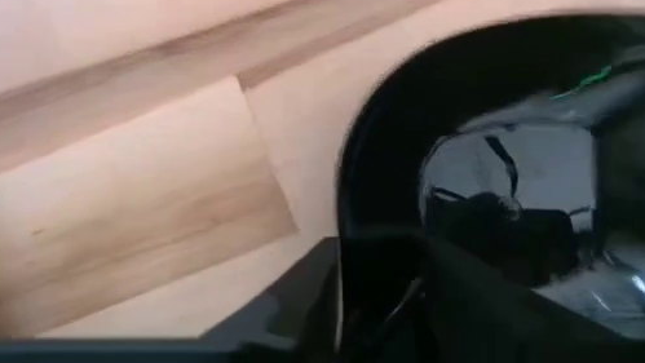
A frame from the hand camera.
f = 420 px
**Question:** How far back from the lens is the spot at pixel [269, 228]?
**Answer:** By my estimate, the spot at pixel [269, 228] is 4.6 inches from the camera.

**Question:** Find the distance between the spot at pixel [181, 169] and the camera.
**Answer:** In this image, the depth of the spot at pixel [181, 169] is roughly 4.7 inches.

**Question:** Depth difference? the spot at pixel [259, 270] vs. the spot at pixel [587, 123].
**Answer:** Taking the spot at pixel [587, 123] as the reference, the spot at pixel [259, 270] is farther away by 1.0 inches.

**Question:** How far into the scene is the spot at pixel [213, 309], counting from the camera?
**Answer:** The estimated depth of the spot at pixel [213, 309] from the camera is 4.7 inches.

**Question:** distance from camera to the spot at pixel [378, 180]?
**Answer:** The camera's distance to the spot at pixel [378, 180] comes out to 3.9 inches.

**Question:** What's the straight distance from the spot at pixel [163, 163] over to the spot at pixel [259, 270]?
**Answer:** Measured in 3D, the distance from the spot at pixel [163, 163] to the spot at pixel [259, 270] is 1.6 inches.

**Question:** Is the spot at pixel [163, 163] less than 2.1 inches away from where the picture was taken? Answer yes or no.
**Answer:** No.

